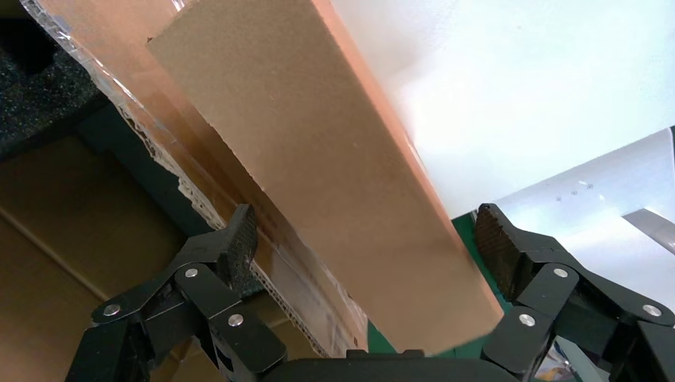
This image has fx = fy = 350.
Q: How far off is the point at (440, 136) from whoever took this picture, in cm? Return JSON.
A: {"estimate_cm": 39.8}
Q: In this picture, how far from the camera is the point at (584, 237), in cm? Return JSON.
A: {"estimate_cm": 84.8}
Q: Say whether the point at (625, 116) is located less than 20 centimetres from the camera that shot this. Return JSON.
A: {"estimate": false}
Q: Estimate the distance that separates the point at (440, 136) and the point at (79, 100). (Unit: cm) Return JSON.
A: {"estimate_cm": 38.3}
